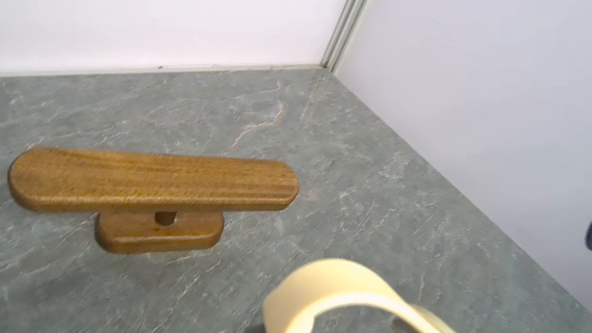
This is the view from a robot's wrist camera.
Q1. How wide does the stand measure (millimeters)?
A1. 95 mm or so.

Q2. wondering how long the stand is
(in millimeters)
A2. close to 220 mm

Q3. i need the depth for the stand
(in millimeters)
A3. The depth is 319 mm.

